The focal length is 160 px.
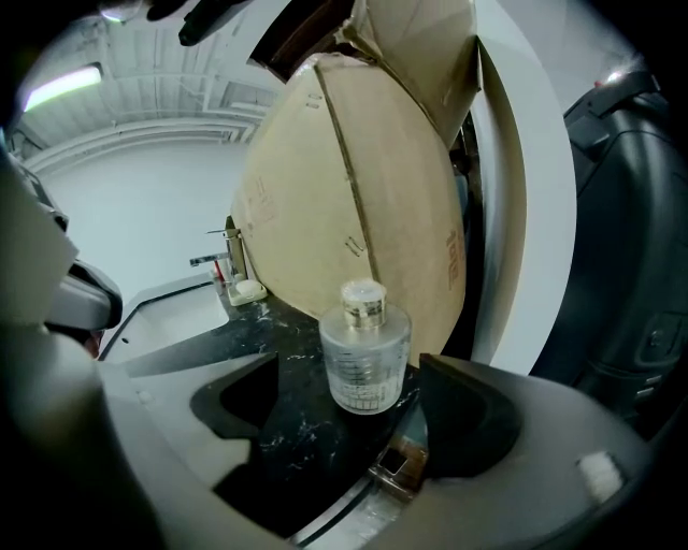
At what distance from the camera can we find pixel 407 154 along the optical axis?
12.1 centimetres

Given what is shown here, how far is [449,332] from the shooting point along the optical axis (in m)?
0.271

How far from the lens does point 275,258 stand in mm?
262

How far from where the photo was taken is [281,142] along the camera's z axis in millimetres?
128

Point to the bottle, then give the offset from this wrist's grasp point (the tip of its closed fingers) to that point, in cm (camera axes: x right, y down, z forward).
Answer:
[364,349], offset (1.8, -1.2, -2.4)

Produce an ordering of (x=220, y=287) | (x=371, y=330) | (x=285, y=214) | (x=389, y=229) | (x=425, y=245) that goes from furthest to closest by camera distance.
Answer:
(x=220, y=287)
(x=285, y=214)
(x=425, y=245)
(x=389, y=229)
(x=371, y=330)

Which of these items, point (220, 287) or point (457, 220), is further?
point (220, 287)

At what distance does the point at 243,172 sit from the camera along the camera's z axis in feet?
0.730

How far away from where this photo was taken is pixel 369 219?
0.116 metres

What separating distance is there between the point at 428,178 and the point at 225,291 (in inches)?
22.05

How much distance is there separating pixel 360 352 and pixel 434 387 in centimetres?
4.2

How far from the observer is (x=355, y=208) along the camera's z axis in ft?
0.364

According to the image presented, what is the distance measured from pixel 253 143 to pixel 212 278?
0.649 m

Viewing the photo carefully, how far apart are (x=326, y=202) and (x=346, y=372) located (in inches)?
4.89

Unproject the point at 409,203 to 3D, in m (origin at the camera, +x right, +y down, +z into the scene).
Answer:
(0.056, -0.060, 0.128)

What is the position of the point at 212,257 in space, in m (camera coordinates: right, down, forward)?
(-0.362, -0.044, 0.374)

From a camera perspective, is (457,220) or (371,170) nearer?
(371,170)

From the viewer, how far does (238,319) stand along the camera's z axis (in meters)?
0.266
